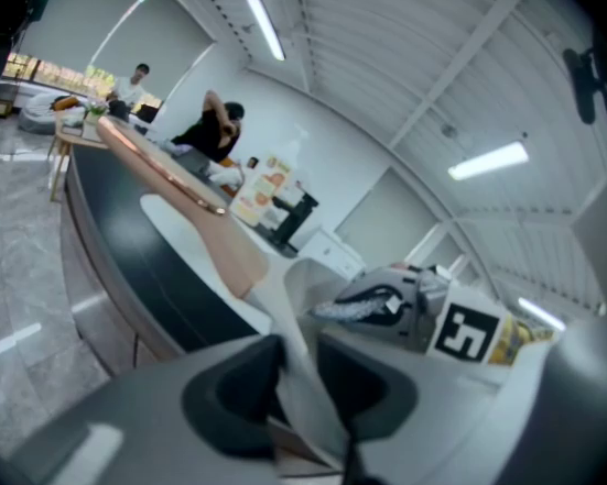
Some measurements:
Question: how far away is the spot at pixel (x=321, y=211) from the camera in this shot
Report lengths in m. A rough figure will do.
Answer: 3.04 metres.

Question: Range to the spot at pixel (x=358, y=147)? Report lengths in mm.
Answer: 2791 millimetres.

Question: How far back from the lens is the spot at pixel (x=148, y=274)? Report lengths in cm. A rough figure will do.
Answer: 13 centimetres.

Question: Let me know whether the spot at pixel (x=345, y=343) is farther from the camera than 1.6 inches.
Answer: Yes.

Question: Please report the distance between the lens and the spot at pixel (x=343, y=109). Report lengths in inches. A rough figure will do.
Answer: 102 inches.

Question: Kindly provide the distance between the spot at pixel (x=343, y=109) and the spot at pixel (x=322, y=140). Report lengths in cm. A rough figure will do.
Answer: 72 centimetres.

